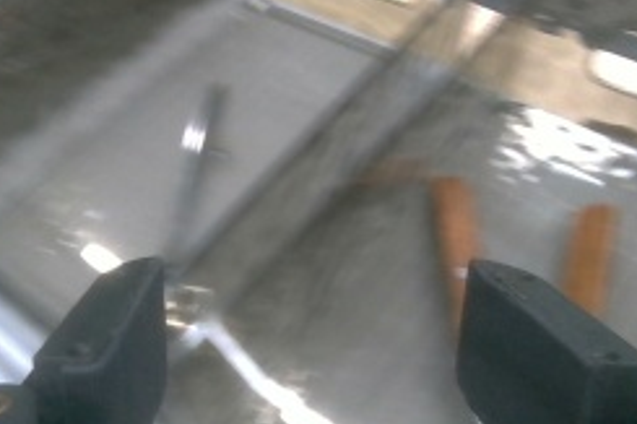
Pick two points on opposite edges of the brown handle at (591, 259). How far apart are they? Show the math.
True size ≈ 1.8 cm
Edges: (567, 256), (610, 262)
Apparent size = √((610 - 567)² + (262 - 256)²) = 43 px
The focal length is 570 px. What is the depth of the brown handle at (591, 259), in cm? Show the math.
Depth = focal length × true size / apparent size = 570 × 1.8 / 43 = 23.9 cm
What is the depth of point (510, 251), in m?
0.26
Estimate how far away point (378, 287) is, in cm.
25.5
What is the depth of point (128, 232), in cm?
28.1
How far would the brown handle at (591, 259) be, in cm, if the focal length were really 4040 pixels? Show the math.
Depth = focal length × true size / apparent size = 4040 × 1.8 / 43 = 169.1 cm
